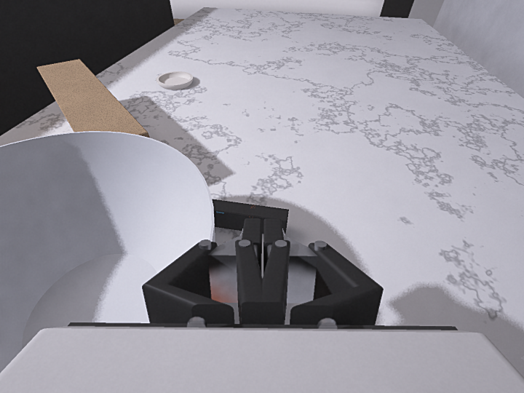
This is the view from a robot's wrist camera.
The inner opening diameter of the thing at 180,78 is 6 cm.
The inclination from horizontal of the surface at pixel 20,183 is 70 deg.
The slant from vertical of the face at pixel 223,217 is 0 deg.
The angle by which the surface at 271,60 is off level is 0 deg.
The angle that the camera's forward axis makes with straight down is 44 deg.
